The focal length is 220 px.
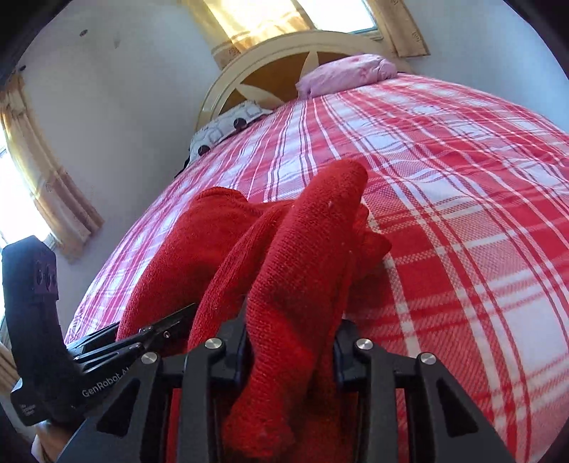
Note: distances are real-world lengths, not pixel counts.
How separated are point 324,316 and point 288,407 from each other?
41mm

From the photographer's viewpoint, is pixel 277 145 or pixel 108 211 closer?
pixel 277 145

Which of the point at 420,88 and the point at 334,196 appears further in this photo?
the point at 420,88

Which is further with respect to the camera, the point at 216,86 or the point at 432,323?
the point at 216,86

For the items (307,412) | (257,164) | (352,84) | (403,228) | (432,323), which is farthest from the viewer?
(352,84)

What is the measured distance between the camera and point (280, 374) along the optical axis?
7.0 centimetres

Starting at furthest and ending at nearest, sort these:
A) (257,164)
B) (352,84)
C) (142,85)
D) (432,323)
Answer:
(142,85)
(352,84)
(257,164)
(432,323)

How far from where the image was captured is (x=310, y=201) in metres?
0.105

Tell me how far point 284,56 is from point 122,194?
1.657 metres

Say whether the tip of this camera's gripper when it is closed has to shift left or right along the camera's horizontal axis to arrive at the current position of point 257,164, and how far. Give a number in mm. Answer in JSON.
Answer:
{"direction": "left", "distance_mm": 68}

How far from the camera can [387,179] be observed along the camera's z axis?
0.726 ft

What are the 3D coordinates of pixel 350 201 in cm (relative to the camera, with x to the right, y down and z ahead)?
(3.4, -2.3, 10.9)

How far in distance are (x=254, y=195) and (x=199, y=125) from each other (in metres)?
1.672

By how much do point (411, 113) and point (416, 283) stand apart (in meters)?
0.421

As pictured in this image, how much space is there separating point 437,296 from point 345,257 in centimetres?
7.0

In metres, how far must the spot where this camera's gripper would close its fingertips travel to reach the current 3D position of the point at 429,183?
0.186

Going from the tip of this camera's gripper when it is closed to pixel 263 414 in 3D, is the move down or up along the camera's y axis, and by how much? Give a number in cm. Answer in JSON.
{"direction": "down", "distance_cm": 2.4}

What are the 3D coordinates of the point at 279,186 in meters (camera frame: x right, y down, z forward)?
(-0.011, -0.092, 0.336)

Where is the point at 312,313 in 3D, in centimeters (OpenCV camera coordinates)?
(1.0, 2.8, 8.4)

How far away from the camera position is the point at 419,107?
36.1 centimetres

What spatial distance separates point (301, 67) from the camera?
1.176 meters

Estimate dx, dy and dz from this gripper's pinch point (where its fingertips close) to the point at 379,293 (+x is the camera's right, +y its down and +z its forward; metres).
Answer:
(0.059, -0.005, 0.000)

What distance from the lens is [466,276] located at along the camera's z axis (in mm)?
103

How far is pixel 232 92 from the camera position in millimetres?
1359

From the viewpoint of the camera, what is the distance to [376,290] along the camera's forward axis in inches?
5.23

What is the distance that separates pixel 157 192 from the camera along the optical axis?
1715mm

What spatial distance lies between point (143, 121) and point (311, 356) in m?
2.086
